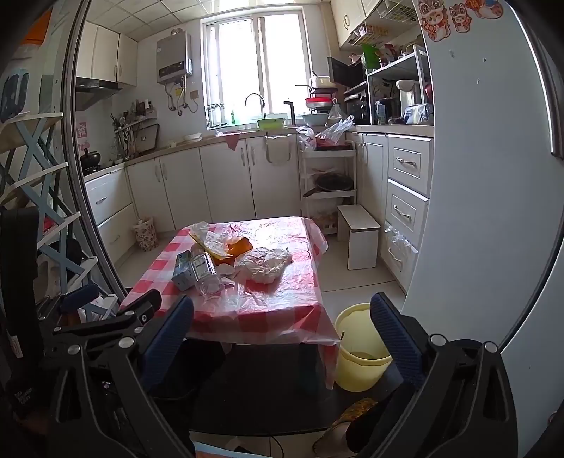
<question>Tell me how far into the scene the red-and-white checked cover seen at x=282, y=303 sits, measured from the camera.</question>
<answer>Roughly 16.5 inches.</answer>
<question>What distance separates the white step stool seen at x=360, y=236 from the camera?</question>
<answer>Roughly 43.3 inches.</answer>
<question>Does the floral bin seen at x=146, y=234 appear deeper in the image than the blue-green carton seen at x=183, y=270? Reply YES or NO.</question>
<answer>YES.</answer>
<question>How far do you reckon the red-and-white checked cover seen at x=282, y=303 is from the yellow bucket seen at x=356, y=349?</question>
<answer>Roughly 15.9 inches.</answer>
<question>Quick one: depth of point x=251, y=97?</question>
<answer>Roughly 71.4 inches.</answer>
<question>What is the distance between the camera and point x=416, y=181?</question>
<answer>Roughly 27.7 inches.</answer>
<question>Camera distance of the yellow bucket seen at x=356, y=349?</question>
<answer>Roughly 24.6 inches.</answer>
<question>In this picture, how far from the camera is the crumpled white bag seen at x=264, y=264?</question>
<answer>Roughly 20.1 inches.</answer>
